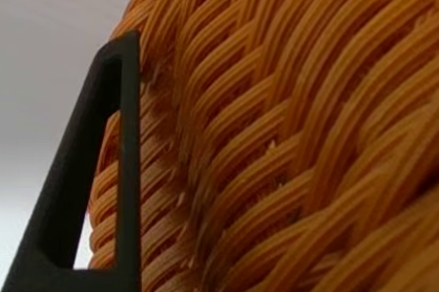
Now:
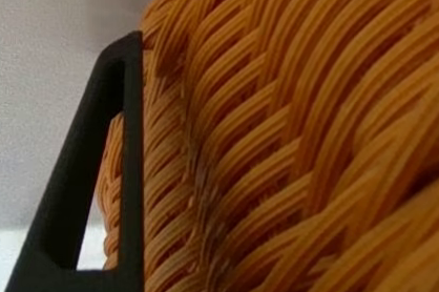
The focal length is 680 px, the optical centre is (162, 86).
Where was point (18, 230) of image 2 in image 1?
hidden
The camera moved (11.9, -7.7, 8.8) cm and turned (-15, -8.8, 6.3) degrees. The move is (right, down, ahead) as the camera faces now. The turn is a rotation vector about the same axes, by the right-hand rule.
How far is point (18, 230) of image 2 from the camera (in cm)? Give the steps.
In image 1: hidden, so can't triangulate
Depth by eye ~ 21.6 cm
